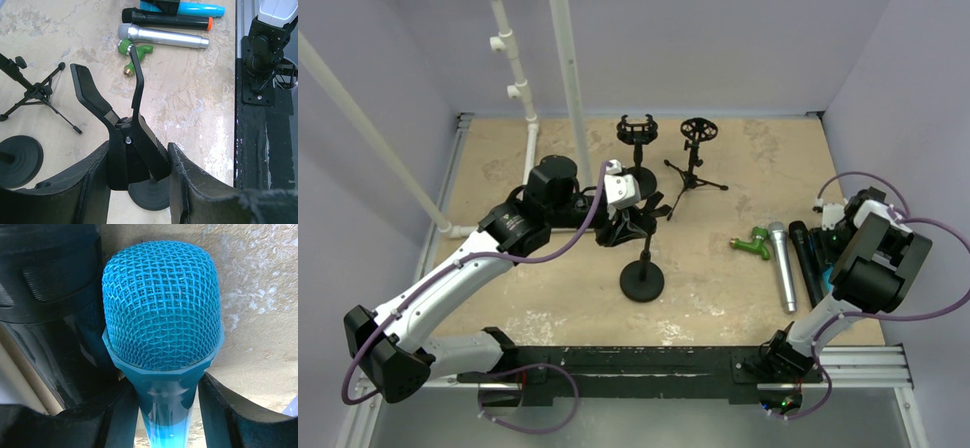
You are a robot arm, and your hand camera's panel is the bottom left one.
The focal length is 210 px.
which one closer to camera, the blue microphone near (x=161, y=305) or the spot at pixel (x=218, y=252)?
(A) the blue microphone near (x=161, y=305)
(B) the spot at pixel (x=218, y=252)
A
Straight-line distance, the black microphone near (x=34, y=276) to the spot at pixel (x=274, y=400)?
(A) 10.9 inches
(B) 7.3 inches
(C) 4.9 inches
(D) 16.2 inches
B
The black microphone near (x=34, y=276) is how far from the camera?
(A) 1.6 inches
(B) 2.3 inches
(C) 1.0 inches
B
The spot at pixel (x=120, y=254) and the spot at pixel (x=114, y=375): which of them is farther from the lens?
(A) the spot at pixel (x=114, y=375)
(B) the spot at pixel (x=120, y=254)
A
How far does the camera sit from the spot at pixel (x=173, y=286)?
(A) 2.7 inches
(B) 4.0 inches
A
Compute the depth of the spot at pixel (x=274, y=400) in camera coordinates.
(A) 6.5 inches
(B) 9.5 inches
A
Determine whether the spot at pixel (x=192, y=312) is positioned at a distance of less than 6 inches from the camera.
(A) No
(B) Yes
B
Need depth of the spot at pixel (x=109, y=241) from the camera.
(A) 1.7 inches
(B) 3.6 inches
B
